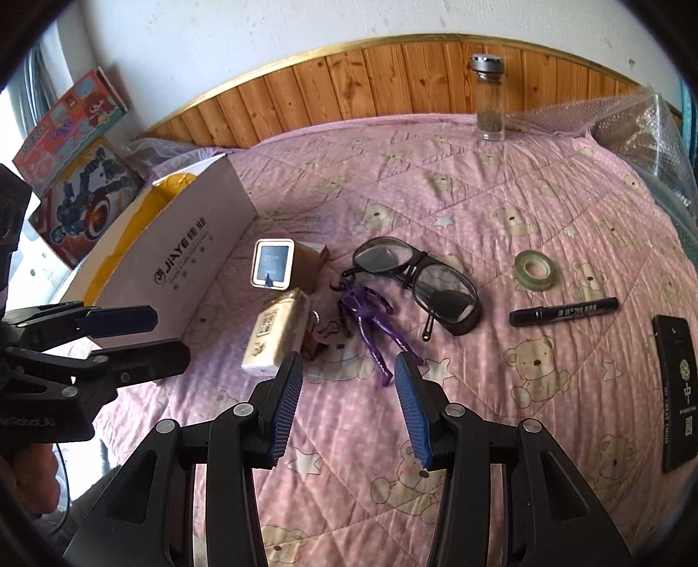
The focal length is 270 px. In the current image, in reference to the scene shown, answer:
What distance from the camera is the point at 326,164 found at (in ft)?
1.569

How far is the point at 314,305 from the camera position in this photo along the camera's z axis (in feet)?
0.885

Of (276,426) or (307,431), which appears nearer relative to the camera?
(276,426)

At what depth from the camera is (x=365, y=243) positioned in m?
0.288

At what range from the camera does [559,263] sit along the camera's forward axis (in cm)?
22.4

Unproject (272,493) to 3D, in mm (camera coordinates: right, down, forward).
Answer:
(-57, 160, 160)

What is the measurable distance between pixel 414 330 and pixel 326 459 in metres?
0.129

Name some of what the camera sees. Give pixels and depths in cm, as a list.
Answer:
- tape roll [535, 271]: 22.5 cm
- black marker [563, 311]: 18.2 cm

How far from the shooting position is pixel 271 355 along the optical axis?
0.198 meters

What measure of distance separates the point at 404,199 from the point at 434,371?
241 mm

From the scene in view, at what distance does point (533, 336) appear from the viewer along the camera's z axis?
190 mm

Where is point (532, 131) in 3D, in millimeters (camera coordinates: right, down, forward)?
(438, -368, 434)

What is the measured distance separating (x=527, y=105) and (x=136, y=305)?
0.808 metres

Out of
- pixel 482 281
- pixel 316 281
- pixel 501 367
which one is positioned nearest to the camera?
pixel 501 367

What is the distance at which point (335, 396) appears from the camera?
20.6 centimetres

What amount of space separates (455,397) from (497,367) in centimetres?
4.3

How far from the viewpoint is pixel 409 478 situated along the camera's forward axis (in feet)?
0.495

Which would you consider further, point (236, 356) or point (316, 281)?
point (316, 281)
